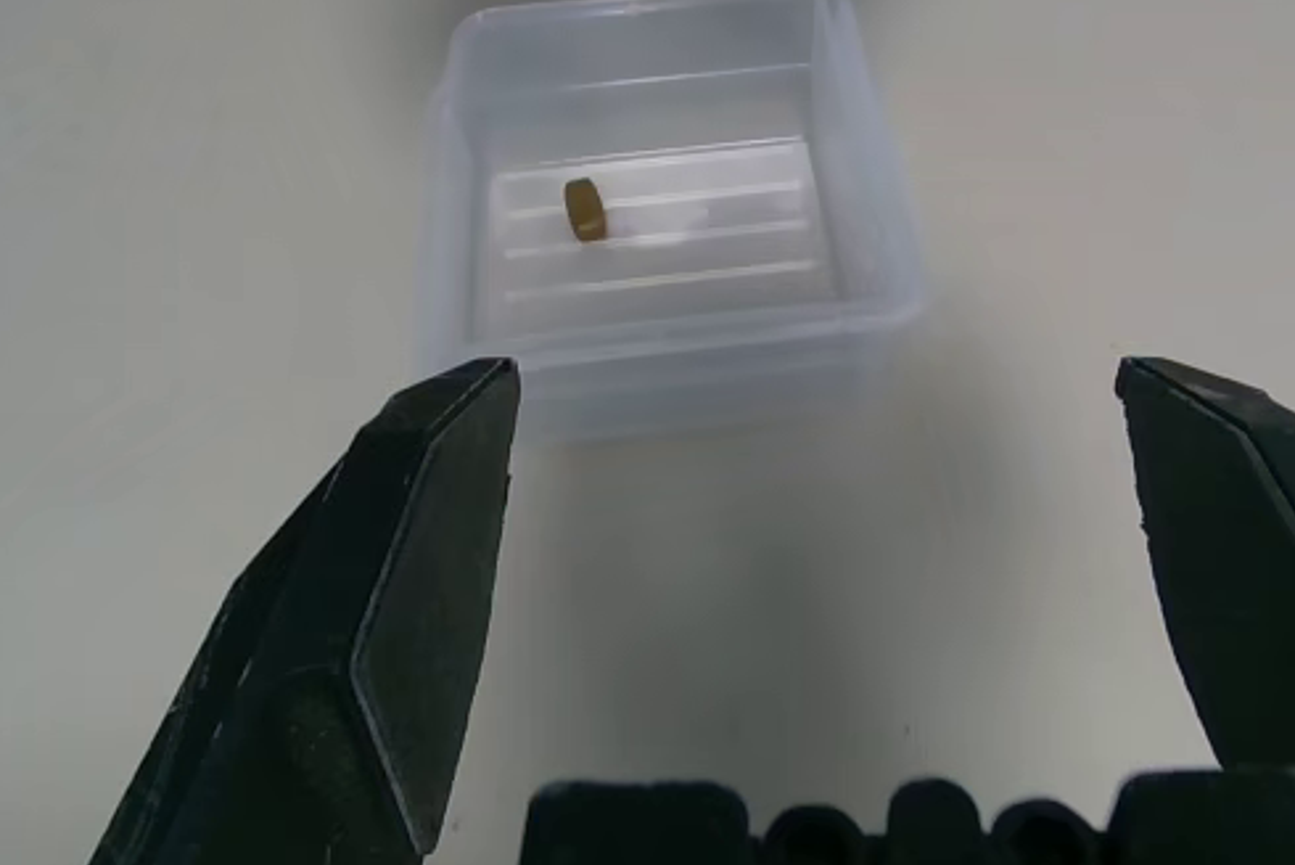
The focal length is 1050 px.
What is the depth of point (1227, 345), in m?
0.24
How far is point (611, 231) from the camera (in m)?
0.27
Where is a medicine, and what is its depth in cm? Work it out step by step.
Position in the image: (582, 202)
Edges: (576, 181), (596, 241)
Size in the image = sqrt((596 - 576)^2 + (241 - 181)^2) = 63 px
True size: about 1.6 cm
Depth = focal length * true size / size in the image = 1050 * 1.6 / 63 = 26.7 cm
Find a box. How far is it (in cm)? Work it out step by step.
Position in the image: (746, 289)
Edges: (427, 235), (901, 188)
Size in the image = sqrt((901 - 427)^2 + (235 - 188)^2) = 476 px
True size: about 12.0 cm
Depth = focal length * true size / size in the image = 1050 * 12.0 / 476 = 26.5 cm
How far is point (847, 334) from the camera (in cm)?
24.4
